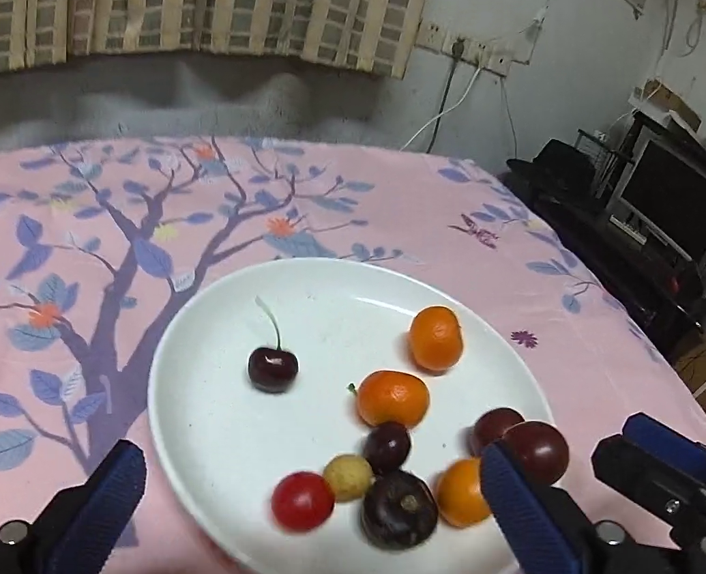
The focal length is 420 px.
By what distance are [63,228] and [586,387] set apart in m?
0.50

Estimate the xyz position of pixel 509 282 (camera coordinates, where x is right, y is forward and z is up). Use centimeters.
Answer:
(17.6, 44.8, 0.8)

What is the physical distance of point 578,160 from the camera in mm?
1106

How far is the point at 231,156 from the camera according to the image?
50.0cm

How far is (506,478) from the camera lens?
3.72 inches

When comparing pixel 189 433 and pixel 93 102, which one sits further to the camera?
pixel 93 102

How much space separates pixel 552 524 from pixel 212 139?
1.864ft

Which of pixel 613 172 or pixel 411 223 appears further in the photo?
pixel 613 172

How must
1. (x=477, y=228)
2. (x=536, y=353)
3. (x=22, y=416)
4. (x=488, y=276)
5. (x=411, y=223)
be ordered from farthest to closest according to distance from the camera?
1. (x=477, y=228)
2. (x=411, y=223)
3. (x=488, y=276)
4. (x=536, y=353)
5. (x=22, y=416)

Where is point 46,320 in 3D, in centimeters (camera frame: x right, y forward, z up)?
(-21.7, 24.0, -1.9)

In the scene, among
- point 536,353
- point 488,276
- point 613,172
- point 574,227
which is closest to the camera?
point 536,353

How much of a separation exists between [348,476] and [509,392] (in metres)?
0.15

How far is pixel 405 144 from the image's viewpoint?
1.17m

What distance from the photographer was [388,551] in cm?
18.4

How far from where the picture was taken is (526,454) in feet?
0.65

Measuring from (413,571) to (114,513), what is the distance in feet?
0.52

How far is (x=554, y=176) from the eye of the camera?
1.16 meters

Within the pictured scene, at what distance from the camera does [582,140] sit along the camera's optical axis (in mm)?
1285

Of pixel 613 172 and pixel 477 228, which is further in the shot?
pixel 613 172

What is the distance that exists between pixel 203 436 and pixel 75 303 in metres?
0.15

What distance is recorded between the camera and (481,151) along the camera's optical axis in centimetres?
125.7

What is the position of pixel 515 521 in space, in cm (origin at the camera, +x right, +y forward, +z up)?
(4.1, 8.5, -5.5)

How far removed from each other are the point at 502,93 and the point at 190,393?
129.9 cm
